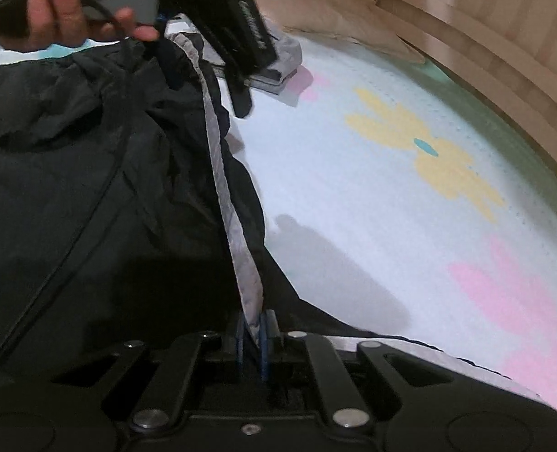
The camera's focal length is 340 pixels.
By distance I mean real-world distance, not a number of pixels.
point x=385, y=170 to point x=309, y=93 dist: 198 mm
farther item, point x=259, y=115 vs point x=321, y=251: Point x=259, y=115
point x=361, y=237-point x=520, y=148 closer to camera: Point x=361, y=237
real distance point x=259, y=115 to point x=321, y=251: 225 mm
viewer distance to point x=309, y=93: 533 mm
distance from camera to point x=28, y=342: 152 mm
d(point x=28, y=342, point x=520, y=148): 1130 mm
point x=385, y=170 depth from viewpoint: 432 mm
